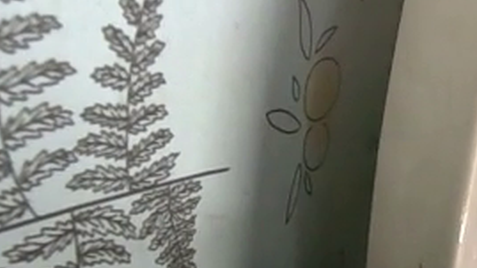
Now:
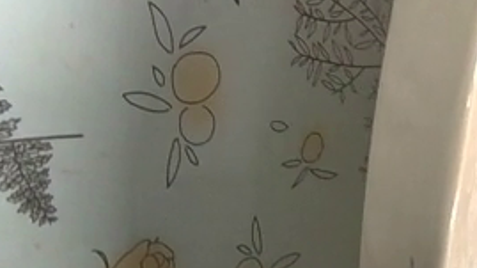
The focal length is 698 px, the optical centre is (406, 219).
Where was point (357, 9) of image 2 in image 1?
hidden
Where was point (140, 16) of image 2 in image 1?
[291, 14]
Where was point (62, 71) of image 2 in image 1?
[222, 87]
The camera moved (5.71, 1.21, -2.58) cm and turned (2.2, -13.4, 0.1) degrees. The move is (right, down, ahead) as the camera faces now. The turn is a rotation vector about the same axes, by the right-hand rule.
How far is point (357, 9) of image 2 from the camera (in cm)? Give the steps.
In image 1: hidden, so can't triangulate
Estimated depth ≈ 18.3 cm
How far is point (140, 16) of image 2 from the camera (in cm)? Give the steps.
In image 1: (291, 14)
Lens distortion: small
With the camera's turn undone = (291, 14) rotated by (-2.2, 13.4, -0.1) degrees = (455, 45)
Disparity in x = 455 - 140 = 315 px
Pixels from centre = 455 - 406 = 49 px
Depth = (focal length × move right - pixels from centre × move ahead) / disparity = (698 × 5.71 - 49 × (-2.58)) / 315 = (3985.58 - (-126.42)) / 315 = 4112 / 315 = 13.1 cm
